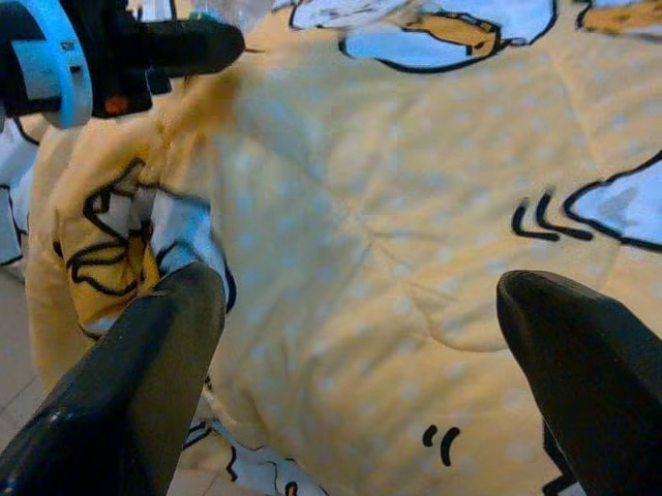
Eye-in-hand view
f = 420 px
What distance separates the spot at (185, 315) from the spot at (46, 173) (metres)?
0.418
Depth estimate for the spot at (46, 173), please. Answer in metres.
0.405
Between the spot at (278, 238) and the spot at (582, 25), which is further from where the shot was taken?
spot at (582, 25)
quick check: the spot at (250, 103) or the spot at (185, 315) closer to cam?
spot at (185, 315)
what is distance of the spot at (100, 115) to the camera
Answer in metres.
0.241
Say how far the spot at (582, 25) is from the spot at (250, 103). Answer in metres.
0.306
